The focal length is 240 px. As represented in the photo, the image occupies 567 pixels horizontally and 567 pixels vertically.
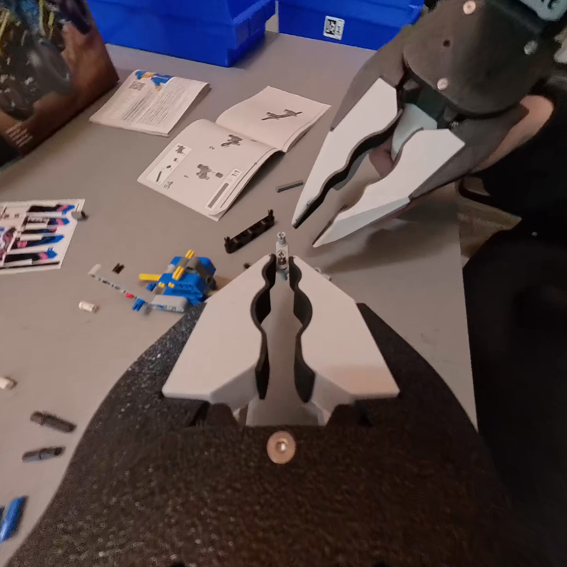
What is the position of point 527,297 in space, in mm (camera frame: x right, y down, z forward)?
(195, 11, 190)

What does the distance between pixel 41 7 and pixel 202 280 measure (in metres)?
0.344

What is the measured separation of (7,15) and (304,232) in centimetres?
33.5

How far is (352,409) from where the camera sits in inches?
2.37

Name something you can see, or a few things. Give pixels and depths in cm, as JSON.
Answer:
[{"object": "round silver screw", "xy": [281, 446], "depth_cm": 5.2}]

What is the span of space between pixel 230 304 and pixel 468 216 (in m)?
1.505

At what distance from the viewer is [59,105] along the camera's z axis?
0.274 meters

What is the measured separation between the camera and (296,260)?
127 mm

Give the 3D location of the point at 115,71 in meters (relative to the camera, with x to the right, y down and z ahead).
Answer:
(-0.235, -0.298, 0.333)

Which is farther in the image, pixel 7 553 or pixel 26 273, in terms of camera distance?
pixel 26 273

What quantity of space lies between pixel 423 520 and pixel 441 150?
168mm

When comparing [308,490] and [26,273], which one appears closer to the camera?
[308,490]

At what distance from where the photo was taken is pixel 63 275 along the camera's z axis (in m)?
0.188

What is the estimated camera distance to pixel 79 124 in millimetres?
289

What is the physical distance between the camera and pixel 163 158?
25.3 centimetres

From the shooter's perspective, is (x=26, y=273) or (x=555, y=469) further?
(x=26, y=273)

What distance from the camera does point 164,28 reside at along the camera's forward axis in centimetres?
36.8

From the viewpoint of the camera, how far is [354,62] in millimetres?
431
